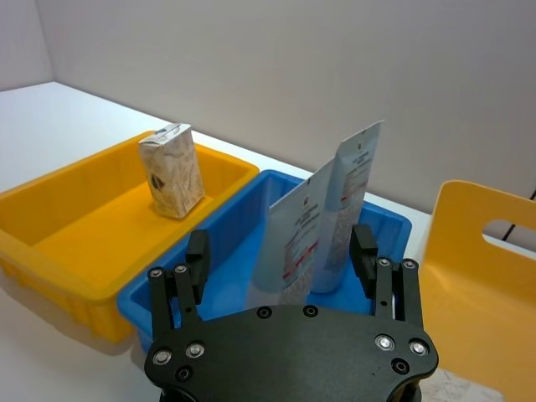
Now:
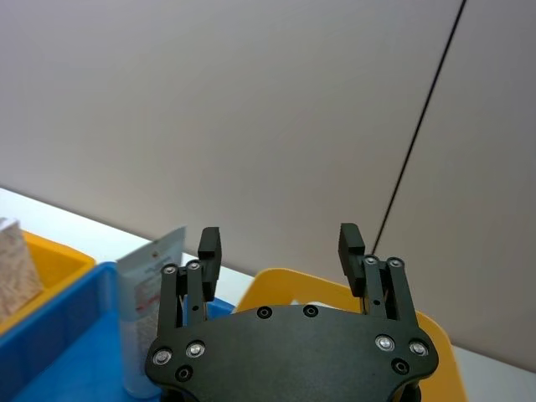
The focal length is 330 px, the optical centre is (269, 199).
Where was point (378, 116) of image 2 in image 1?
out of view
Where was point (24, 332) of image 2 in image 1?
[218, 222]
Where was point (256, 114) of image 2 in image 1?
[424, 11]
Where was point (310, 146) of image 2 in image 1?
[488, 45]
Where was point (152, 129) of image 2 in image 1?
[295, 40]
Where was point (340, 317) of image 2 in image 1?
on the gripper
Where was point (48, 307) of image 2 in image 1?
[231, 203]
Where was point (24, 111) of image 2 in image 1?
[164, 32]
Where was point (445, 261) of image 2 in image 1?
out of view
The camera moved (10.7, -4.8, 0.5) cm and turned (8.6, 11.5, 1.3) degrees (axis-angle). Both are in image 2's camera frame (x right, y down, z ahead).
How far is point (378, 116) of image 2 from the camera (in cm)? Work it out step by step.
Same point in image 1: out of view, so can't triangulate
Depth by eye ≈ 37.7 cm
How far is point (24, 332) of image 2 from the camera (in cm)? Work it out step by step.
Same point in image 1: (218, 222)
Lens distortion: small
Corrected for the turn = (218, 222) rotated by (-8.6, -11.5, -1.3) degrees = (146, 278)
Shift in x = 146 - 24 = 122 px
Pixels from centre = 146 - 269 = -123 px
Depth = (focal length × move right - pixels from centre × move ahead) / shift = (330 × 10.7 - (-123) × 0.5) / 122 = (3531 - (-61.5)) / 122 = 3592.5 / 122 = 29.4 cm
